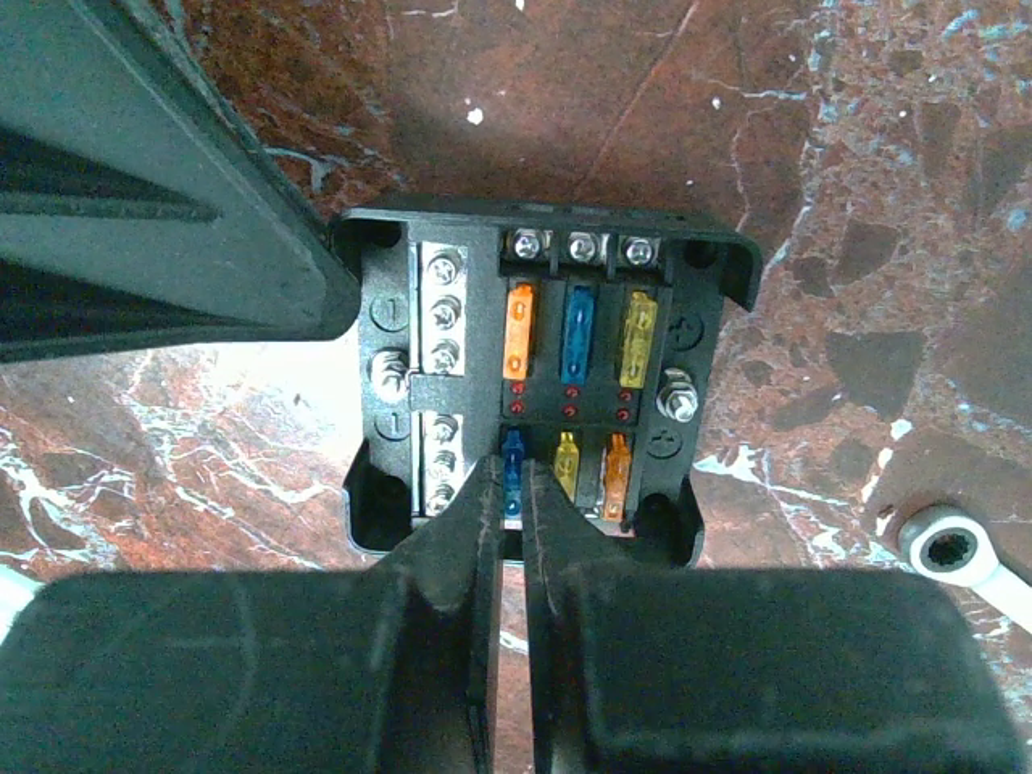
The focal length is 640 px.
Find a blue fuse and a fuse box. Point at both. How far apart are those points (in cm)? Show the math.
Blue fuse: at (582, 302), depth ≈ 13.0 cm
Fuse box: at (542, 334), depth ≈ 13.8 cm
Gap across the image ≈ 1.0 cm
Depth gap = 13.8 − 13.0 = 0.8 cm
Straight-line distance = √(gap across the image² + depth gap²) = √(1.0² + 0.8²) = 1.3 cm
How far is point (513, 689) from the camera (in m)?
0.219
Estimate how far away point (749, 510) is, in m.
0.186
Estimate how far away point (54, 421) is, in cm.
18.3
